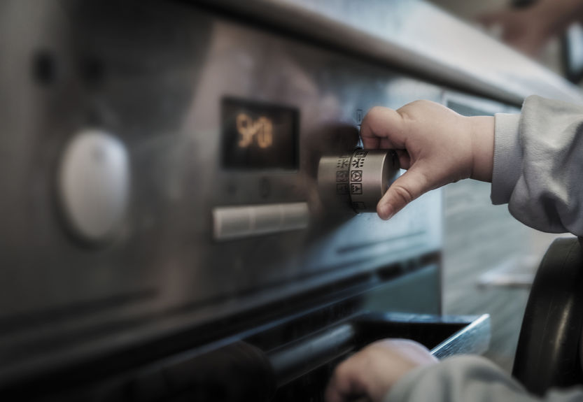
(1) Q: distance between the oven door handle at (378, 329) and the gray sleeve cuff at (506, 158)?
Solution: About 16.0 centimeters.
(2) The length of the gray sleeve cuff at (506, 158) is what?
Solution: About 6.7 centimeters.
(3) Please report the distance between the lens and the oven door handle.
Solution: About 54.7 centimeters.
